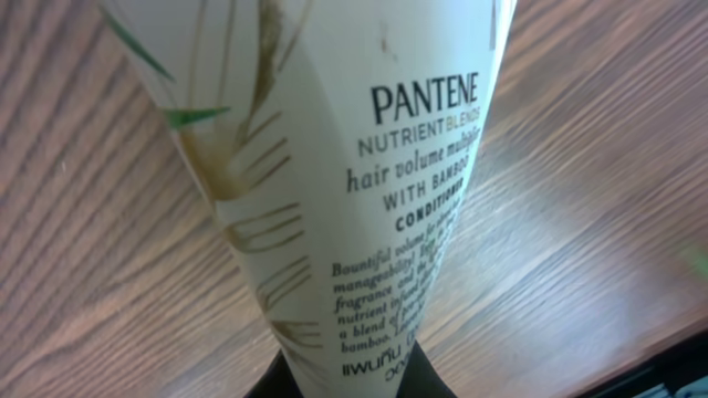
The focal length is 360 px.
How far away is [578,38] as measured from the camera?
14.8 cm

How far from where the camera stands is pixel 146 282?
18.0 cm

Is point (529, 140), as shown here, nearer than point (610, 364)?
Yes

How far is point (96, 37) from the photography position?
12.2cm

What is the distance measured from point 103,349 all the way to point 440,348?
0.210m

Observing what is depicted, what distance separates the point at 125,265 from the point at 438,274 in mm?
166

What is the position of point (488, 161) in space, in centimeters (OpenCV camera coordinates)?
(6.7, -1.7, 17.5)

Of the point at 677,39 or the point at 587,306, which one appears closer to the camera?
the point at 677,39

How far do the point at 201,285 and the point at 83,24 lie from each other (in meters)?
0.125

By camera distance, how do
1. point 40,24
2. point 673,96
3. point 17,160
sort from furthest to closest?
point 673,96 > point 17,160 > point 40,24

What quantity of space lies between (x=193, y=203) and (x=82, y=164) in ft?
0.146

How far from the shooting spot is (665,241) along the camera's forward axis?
22.9 cm

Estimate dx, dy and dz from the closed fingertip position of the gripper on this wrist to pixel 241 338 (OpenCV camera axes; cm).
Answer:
(-6.5, 5.0, 11.9)

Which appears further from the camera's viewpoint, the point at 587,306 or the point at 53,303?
the point at 587,306

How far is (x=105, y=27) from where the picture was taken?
0.396 ft

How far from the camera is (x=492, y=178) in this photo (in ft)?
0.592

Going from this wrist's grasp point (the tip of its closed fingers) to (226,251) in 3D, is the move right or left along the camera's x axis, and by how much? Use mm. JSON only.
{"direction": "left", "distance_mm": 62}

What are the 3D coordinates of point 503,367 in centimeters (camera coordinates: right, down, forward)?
(3.5, 3.9, 8.2)

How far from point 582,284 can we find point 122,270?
277 millimetres

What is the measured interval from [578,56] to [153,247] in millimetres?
210

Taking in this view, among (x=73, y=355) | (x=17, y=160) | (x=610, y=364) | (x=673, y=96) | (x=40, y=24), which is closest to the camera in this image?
(x=40, y=24)

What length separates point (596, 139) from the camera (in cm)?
17.8

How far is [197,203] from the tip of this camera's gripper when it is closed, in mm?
101

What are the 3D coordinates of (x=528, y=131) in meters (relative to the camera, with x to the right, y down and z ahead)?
(0.084, -0.031, 0.169)

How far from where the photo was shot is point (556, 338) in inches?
10.66

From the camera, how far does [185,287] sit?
0.610 feet

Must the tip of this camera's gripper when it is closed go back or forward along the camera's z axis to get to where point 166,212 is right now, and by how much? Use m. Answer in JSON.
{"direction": "forward", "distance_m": 0.066}
